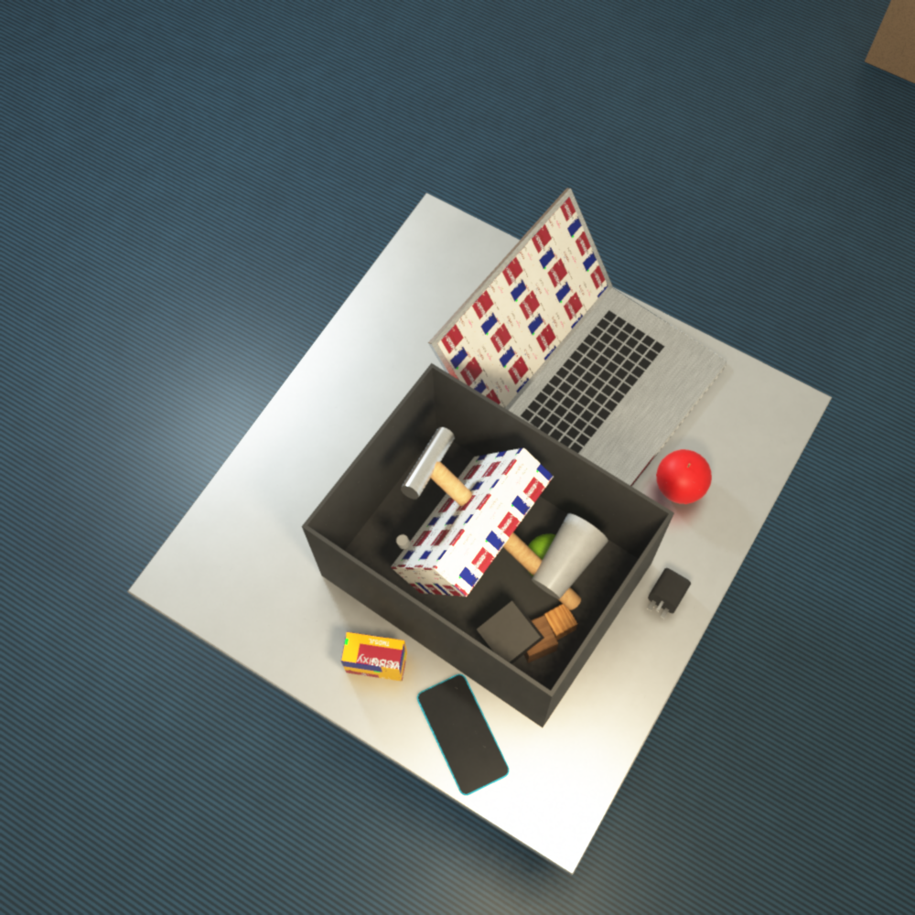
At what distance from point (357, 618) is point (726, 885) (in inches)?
41.85

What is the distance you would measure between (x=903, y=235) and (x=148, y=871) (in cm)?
227.3

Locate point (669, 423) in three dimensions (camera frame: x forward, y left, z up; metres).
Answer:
(1.829, -0.335, 0.054)

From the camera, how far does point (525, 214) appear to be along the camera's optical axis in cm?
290.5

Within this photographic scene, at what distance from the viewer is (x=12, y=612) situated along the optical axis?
2515mm

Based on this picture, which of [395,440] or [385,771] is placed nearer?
[395,440]

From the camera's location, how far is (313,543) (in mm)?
1589

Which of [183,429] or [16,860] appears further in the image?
[183,429]

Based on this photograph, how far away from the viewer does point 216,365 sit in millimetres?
2748

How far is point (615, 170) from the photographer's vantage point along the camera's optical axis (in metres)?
2.95

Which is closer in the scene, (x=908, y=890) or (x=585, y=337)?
(x=585, y=337)

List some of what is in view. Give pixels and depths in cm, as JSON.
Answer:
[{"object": "block", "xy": [561, 621], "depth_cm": 167.7}, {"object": "cup", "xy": [568, 555], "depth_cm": 161.8}]

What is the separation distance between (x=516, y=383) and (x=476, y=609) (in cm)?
36.8

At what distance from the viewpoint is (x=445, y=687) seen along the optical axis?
167.2 cm

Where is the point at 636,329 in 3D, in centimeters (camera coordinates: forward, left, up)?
(189.6, -29.4, 20.9)

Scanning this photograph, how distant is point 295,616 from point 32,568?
1.08 meters

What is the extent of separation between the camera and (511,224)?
113.92 inches

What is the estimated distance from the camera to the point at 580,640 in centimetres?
170.2
